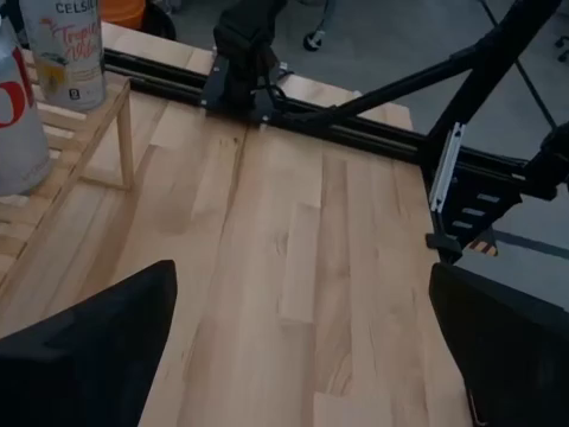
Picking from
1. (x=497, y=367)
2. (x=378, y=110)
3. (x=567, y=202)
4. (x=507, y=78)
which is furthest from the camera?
(x=507, y=78)

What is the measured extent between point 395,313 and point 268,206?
0.230 metres

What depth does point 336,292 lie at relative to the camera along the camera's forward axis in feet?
1.665

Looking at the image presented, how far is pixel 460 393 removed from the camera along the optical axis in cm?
46.5

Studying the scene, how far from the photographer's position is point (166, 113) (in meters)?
0.636

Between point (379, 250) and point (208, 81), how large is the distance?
41.0 cm

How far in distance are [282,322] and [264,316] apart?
2.3 centimetres

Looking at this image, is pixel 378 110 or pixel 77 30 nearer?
pixel 77 30

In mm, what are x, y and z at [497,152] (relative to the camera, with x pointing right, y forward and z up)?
(1387, 2509, 398)

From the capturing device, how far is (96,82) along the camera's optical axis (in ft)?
1.139

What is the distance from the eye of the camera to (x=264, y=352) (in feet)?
1.417

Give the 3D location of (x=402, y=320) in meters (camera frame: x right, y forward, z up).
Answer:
(0.156, 0.507, -0.142)

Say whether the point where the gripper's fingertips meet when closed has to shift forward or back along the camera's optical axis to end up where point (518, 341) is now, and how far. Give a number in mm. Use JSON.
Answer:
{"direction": "back", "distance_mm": 32}

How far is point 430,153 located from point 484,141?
2161mm

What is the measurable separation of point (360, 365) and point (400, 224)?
251 mm

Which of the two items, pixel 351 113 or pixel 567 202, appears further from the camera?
pixel 567 202

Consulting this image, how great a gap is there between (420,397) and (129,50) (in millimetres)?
730

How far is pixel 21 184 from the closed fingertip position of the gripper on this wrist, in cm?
26.3

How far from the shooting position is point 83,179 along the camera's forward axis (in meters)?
0.509

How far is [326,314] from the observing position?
0.483 m

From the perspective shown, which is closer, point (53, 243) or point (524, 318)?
point (524, 318)

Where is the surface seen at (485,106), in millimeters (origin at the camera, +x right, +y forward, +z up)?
(1505, 2884, 803)

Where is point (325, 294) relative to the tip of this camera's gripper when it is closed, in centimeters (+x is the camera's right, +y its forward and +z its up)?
(4.5, 39.1, -8.6)

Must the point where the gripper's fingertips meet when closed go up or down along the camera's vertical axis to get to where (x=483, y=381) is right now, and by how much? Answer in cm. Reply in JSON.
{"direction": "down", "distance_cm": 1.9}

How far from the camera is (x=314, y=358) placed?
44.4 centimetres

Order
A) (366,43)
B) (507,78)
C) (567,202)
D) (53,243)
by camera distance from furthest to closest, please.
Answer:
(507,78)
(366,43)
(567,202)
(53,243)

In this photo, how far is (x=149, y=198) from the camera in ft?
1.711
